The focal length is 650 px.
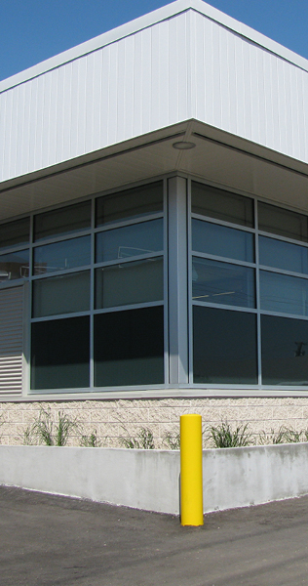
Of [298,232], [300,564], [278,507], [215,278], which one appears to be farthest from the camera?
[298,232]

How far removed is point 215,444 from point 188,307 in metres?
2.13

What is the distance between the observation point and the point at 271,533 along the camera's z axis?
7121mm

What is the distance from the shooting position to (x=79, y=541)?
22.8ft

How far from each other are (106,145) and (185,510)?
5.23 m

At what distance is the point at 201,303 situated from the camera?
10320 millimetres

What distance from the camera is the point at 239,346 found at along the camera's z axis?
10891 millimetres

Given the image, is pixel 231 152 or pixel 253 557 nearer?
pixel 253 557

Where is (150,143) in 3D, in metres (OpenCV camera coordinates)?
(-0.05, -2.17, 9.38)

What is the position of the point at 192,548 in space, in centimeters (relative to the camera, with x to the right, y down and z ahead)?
(39, 258, 655)

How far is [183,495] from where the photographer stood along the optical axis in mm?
7426

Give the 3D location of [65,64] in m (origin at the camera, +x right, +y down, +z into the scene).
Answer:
(-1.42, -3.66, 10.38)

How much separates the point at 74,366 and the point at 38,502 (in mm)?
2800

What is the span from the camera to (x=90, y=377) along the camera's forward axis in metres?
11.0

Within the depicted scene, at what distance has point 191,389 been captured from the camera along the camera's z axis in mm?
9852

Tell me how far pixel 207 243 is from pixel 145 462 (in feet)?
13.2

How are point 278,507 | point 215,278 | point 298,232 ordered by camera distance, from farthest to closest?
point 298,232
point 215,278
point 278,507

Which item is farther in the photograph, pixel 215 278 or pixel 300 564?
pixel 215 278

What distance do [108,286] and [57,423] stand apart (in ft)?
8.10

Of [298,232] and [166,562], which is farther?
[298,232]

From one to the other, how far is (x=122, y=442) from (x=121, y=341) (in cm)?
166

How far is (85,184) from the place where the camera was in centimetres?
1108

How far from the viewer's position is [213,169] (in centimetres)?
1044
